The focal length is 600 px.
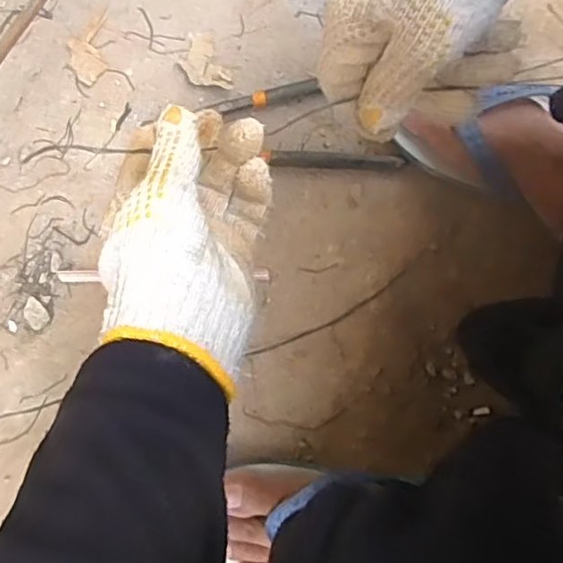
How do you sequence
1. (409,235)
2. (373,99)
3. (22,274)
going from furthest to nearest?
(409,235) > (22,274) > (373,99)

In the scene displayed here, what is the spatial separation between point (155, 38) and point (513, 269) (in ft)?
1.192

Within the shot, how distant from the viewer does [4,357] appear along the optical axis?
1.579 ft

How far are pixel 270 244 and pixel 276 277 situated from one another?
0.027m

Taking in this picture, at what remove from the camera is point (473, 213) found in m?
0.549

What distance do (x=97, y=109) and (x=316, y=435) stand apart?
32.8cm

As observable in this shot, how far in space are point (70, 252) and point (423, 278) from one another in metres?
0.297

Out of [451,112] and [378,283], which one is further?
[378,283]

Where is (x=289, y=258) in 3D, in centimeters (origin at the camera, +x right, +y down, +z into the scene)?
(0.4, -2.3, 52.7)

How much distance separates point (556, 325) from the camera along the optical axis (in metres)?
0.378

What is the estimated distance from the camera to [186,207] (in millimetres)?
265

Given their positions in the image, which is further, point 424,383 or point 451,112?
point 424,383

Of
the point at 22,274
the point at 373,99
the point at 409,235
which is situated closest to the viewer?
the point at 373,99

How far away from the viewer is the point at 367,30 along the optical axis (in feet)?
0.977

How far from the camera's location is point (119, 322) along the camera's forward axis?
9.64 inches

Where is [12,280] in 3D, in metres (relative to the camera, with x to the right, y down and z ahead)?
(-0.227, 0.001, 0.486)

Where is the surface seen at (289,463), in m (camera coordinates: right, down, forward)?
(0.000, 0.136, 0.515)

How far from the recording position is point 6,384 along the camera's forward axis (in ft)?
1.568

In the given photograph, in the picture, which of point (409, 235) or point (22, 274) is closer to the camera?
point (22, 274)

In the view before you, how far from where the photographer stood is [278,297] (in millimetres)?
526

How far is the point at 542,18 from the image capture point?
57.5 centimetres

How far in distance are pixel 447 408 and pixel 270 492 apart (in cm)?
16.2

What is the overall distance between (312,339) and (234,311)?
0.867ft
